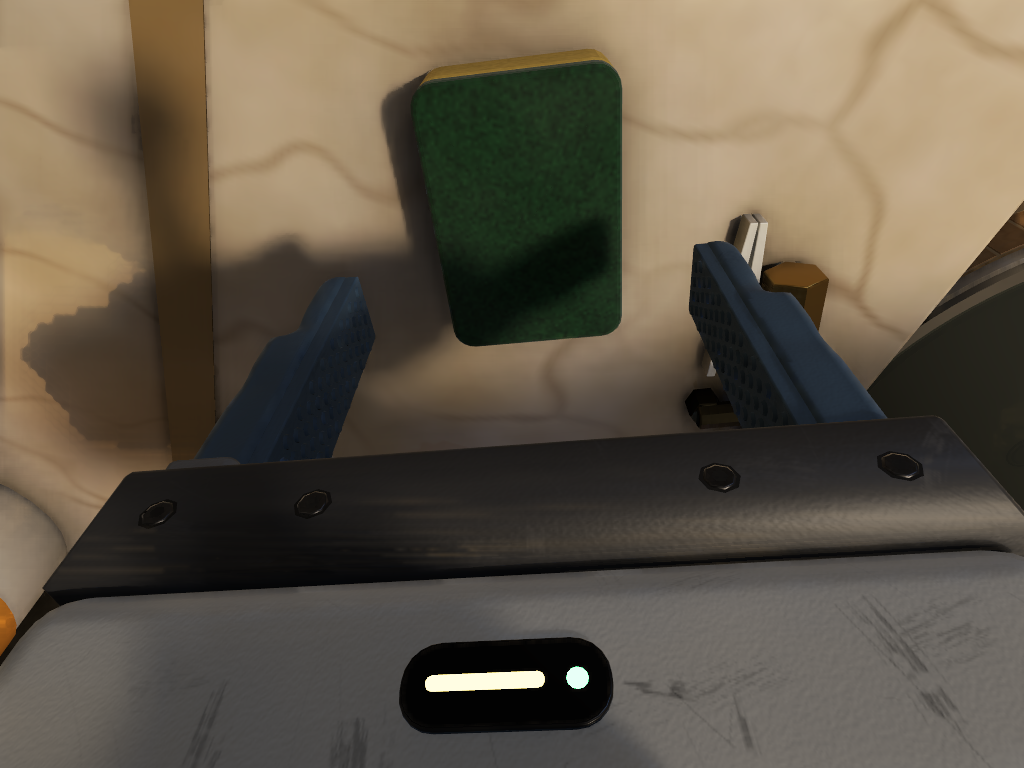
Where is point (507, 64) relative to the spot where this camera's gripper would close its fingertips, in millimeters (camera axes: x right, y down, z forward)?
(-5, -76, 25)

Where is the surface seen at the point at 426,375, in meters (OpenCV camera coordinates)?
(-0.041, -0.004, 0.280)

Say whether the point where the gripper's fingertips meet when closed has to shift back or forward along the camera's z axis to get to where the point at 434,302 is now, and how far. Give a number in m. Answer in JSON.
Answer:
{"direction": "forward", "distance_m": 0.094}

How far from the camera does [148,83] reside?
0.20 metres

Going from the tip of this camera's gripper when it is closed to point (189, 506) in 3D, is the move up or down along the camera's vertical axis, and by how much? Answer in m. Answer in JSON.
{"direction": "down", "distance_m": 0.041}

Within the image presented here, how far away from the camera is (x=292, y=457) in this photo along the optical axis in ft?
0.36

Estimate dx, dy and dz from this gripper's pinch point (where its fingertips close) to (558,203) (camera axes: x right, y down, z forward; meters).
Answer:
(0.012, -0.035, 0.035)

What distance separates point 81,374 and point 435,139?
0.734ft

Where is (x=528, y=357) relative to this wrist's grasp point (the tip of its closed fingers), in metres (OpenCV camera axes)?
(0.004, 0.013, 0.111)

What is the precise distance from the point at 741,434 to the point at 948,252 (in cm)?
22.8

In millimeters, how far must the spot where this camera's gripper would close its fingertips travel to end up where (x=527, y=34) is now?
97

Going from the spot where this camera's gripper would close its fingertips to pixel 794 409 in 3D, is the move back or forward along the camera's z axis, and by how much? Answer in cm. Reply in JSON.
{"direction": "back", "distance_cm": 6.4}

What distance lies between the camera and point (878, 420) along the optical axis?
7.6 centimetres

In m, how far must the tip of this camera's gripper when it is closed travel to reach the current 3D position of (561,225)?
0.05

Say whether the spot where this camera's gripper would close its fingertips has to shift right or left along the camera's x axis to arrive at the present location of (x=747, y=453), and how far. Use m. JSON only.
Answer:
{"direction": "right", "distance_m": 0.026}

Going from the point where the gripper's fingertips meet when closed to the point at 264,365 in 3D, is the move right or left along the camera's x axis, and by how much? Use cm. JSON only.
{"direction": "left", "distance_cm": 5.7}

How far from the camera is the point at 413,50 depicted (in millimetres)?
198

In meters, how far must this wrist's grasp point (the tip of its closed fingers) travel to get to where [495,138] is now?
0.06

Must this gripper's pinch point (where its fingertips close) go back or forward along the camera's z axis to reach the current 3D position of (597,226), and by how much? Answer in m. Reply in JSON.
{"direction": "forward", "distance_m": 0.039}

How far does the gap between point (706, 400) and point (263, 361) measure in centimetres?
20.7
